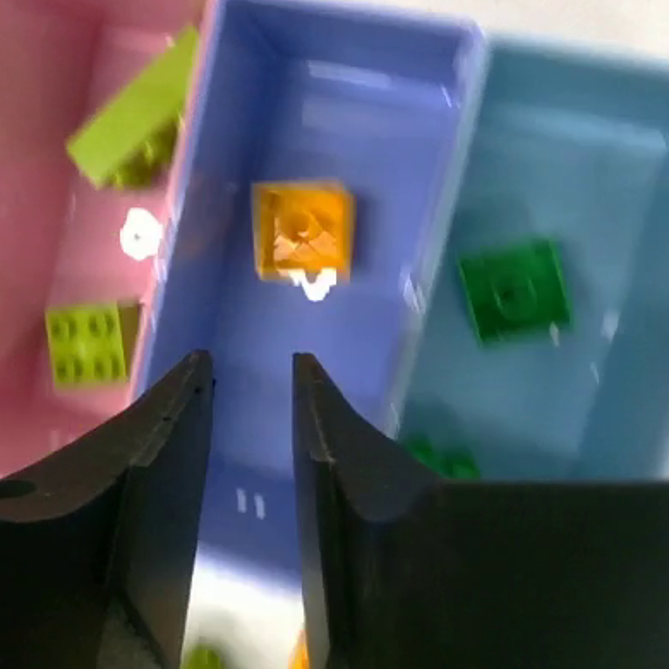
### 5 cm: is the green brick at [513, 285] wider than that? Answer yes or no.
no

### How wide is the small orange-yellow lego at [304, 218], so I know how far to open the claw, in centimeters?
3.4 cm, roughly.

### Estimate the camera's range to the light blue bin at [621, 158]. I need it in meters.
Maybe 0.233 m.

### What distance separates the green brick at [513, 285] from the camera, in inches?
Its depth is about 8.8 in.

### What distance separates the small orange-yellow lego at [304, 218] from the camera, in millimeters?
Depth: 236 mm.

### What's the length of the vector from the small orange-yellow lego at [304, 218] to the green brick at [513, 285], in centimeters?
Close to 7.4 cm.

